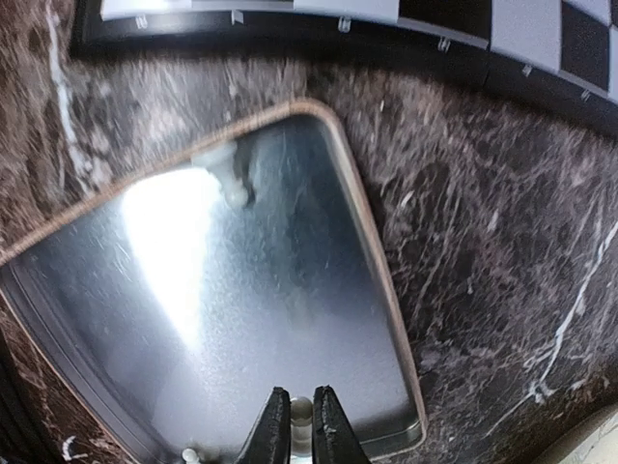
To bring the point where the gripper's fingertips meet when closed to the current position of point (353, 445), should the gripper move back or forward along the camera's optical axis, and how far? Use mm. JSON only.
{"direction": "back", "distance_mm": 31}

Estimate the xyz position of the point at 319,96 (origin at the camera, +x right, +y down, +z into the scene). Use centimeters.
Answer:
(0.7, -4.6, 10.6)

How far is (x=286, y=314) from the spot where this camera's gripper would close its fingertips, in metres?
0.04

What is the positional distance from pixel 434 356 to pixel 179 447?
0.15 metres

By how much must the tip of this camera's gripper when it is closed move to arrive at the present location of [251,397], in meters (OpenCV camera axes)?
(-0.024, 0.027, 0.052)

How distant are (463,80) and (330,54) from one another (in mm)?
43

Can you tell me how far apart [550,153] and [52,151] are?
210 mm

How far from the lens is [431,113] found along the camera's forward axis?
0.11m

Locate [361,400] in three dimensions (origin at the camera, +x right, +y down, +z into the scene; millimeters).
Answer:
(30, 82, 146)

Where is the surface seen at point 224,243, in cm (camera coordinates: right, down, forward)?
(-2.8, 0.4, 12.0)

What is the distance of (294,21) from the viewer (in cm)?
8.4

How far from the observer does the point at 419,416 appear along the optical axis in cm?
14.5

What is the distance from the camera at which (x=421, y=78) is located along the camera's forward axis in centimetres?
10.3

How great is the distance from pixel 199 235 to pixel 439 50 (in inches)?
4.10

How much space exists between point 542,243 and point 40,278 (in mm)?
237

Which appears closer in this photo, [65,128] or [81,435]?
[65,128]

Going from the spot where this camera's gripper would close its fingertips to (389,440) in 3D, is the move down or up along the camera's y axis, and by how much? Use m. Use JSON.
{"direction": "down", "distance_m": 0.062}

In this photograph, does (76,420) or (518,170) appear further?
(76,420)

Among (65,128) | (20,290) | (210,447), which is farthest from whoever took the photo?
(210,447)

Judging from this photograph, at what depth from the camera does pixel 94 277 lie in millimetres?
125

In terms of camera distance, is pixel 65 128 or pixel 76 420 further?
pixel 76 420

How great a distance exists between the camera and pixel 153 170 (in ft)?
0.37

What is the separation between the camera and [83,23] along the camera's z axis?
0.08 meters

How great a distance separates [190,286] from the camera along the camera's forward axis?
0.13 m

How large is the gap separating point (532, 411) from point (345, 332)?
158mm

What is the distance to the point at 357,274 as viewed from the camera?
0.407ft

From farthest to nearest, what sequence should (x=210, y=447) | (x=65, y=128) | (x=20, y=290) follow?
(x=210, y=447)
(x=20, y=290)
(x=65, y=128)
